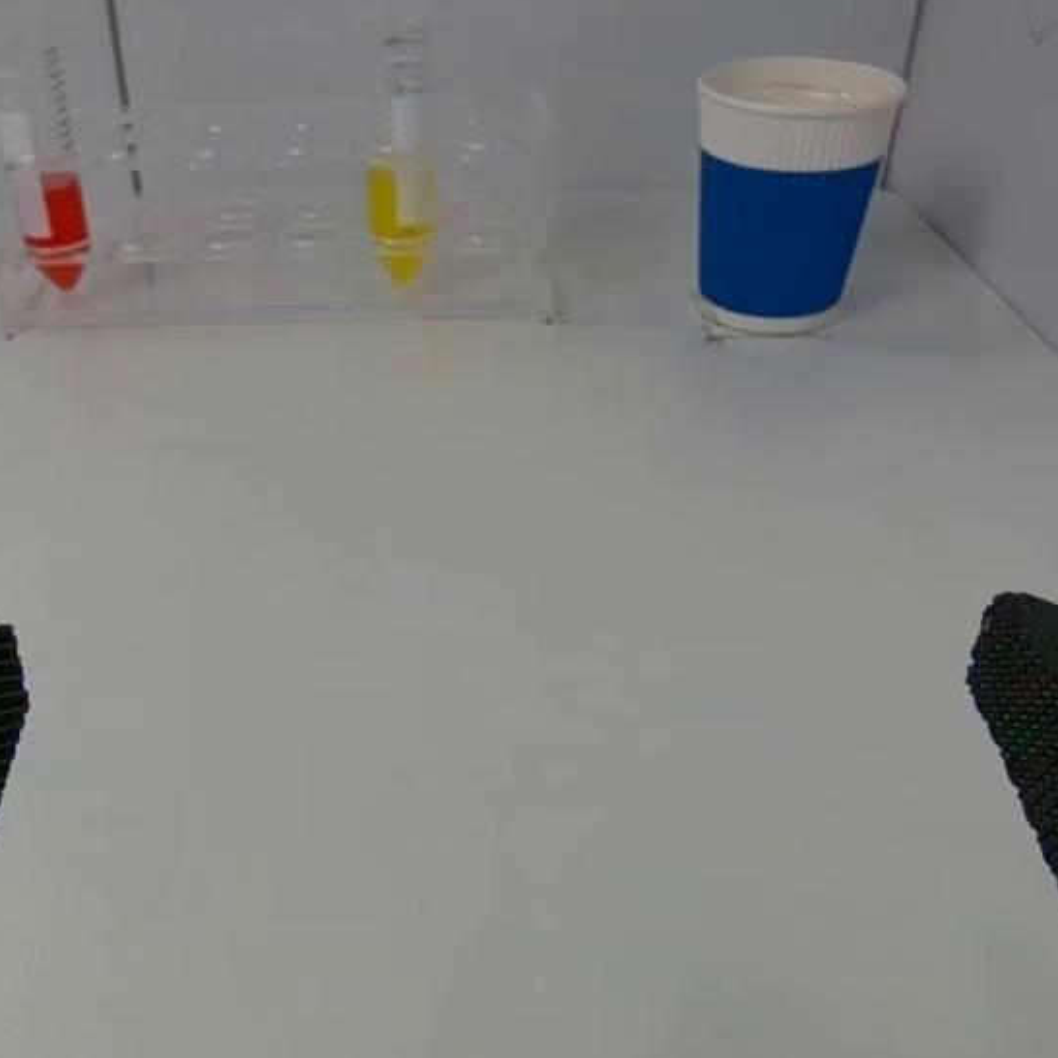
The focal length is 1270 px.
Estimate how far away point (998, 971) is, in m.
0.260
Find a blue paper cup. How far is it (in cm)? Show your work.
Pixel: (801, 113)
Opposite edges: (701, 195), (869, 197)
Span in the image = sqrt((869 - 701)**2 + (197 - 195)**2) = 168 px
Physical span ~ 6.3 cm
Depth = focal length * physical span / span in the image = 1270 * 6.3 / 168 = 47.6 cm
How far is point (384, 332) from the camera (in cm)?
52.6
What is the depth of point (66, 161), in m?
0.516
